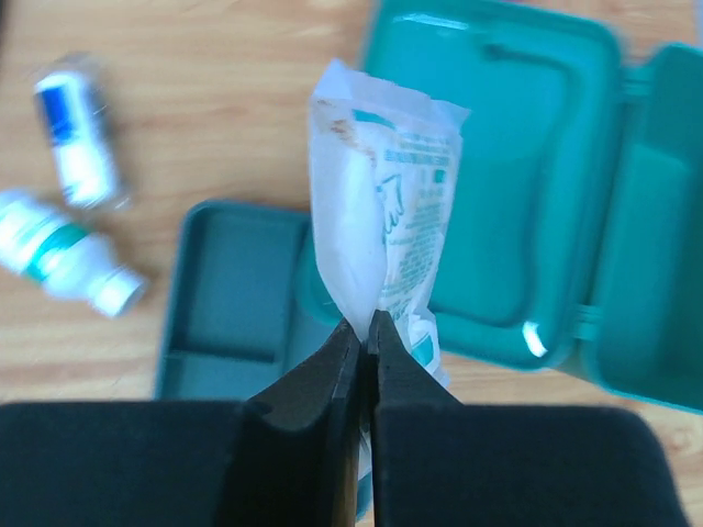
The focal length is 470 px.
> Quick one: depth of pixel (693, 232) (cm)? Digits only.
38.8
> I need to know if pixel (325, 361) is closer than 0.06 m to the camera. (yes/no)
no
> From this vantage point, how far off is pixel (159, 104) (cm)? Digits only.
35.8
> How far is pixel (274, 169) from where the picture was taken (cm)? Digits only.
36.5
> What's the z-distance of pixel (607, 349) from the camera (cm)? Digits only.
38.7
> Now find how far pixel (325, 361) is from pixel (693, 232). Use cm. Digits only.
42.2
